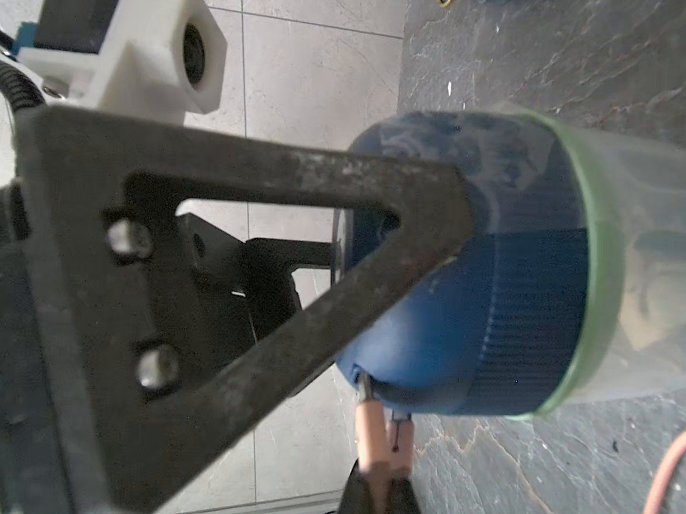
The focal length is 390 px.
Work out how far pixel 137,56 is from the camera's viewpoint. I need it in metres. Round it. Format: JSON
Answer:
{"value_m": 0.13}
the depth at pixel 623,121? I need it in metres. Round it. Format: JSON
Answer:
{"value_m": 0.15}
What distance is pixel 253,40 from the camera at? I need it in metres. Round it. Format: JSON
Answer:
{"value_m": 0.49}
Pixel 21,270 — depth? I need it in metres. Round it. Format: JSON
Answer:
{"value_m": 0.07}
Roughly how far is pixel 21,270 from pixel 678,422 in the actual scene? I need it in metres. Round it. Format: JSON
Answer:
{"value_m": 0.18}
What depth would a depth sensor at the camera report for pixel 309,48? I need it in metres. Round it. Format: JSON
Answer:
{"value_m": 0.50}
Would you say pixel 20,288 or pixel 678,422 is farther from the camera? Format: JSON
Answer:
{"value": "pixel 678,422"}
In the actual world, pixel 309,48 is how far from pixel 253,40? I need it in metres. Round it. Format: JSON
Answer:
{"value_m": 0.07}
